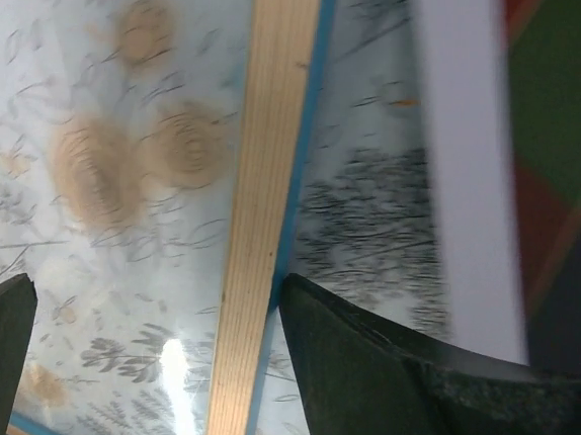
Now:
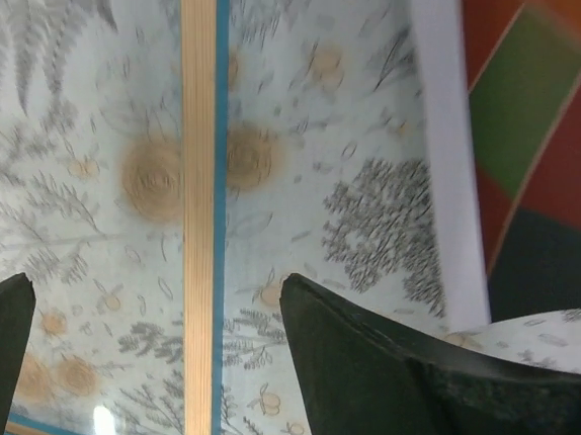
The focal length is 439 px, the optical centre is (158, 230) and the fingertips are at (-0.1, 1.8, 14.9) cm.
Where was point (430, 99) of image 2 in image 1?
[436, 52]
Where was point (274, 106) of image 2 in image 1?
[221, 76]
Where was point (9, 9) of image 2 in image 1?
out of view
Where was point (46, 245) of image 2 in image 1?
out of view
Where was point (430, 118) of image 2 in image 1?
[435, 82]
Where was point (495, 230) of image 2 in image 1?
[548, 253]
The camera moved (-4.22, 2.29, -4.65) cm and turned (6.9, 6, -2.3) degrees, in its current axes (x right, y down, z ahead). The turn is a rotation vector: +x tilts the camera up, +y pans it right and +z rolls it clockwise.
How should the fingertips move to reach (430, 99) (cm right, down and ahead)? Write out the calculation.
In image 1: (436, 52)
Lens distortion: small
With the camera's turn undone = (436, 52) rotated by (-6.9, -6, 2.3) degrees = (372, 128)
Shift in x = 372 - 430 = -58 px
Pixels from centre = 372 - 158 = 214 px
Depth = (focal length * move right - pixels from centre * move ahead) / shift = (439 * (-4.22) - 214 * (-4.65)) / (-58) = (-1852.58 - (-995.1)) / (-58) = -857.48 / (-58) = 14.8 cm
Right of the camera = (x - centre x) * depth / focal length = (430 - 158) * 14.8 / 439 = 9.2 cm
Down from the camera = (y - centre y) * depth / focal length = (99 - 230) * 14.8 / 439 = -4.4 cm
Offset = (right, down, depth) - fingertips = (9.2, -4.4, 14.8) - (-0.1, 1.8, 14.9) = (9.3, -6.2, -0.1) cm
Between the fingers? no
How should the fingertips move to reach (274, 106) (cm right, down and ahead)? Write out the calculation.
In image 1: (221, 76)
Lens distortion: small
With the camera's turn undone = (221, 76) rotated by (-6.9, -6, 2.3) degrees = (178, 136)
Shift in x = 178 - 274 = -96 px
Pixels from centre = 178 - 158 = 20 px
Depth = (focal length * move right - pixels from centre * move ahead) / shift = (439 * (-4.22) - 20 * (-4.65)) / (-96) = (-1852.58 - (-93)) / (-96) = -1759.58 / (-96) = 18.3 cm
Right of the camera = (x - centre x) * depth / focal length = (274 - 158) * 18.3 / 439 = 4.8 cm
Down from the camera = (y - centre y) * depth / focal length = (106 - 230) * 18.3 / 439 = -5.2 cm
Offset = (right, down, depth) - fingertips = (4.8, -5.2, 18.3) - (-0.1, 1.8, 14.9) = (4.9, -7.0, 3.4) cm
Between the fingers? no
